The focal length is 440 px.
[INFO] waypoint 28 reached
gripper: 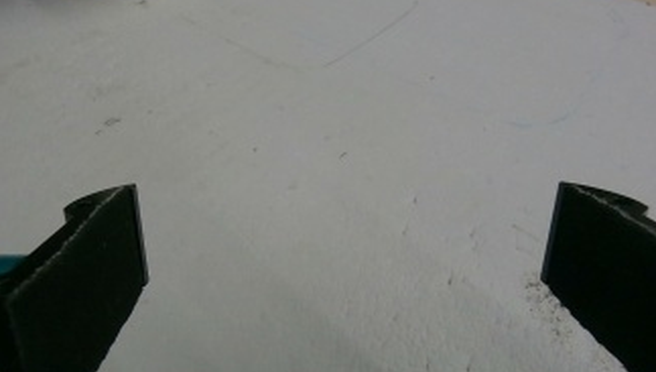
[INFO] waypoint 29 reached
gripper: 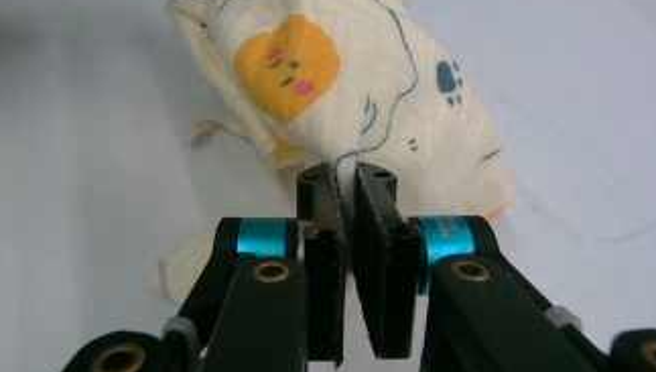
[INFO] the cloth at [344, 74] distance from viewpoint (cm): 13.0
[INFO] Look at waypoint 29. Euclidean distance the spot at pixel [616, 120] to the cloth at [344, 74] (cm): 19.8
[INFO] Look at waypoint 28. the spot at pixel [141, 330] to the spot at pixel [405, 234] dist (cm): 11.0
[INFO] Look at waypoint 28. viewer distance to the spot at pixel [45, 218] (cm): 18.6
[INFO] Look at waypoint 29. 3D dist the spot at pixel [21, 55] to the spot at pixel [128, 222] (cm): 16.3
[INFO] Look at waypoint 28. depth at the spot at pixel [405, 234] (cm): 18.9
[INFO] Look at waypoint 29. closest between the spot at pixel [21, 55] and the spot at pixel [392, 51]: spot at pixel [392, 51]
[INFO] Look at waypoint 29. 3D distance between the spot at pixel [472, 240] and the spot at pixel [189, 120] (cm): 20.1
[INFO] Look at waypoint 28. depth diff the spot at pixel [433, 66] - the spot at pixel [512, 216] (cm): 8.0
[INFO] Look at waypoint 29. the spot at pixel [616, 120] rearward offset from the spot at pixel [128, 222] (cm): 4.8
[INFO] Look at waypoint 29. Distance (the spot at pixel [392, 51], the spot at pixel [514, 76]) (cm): 17.0
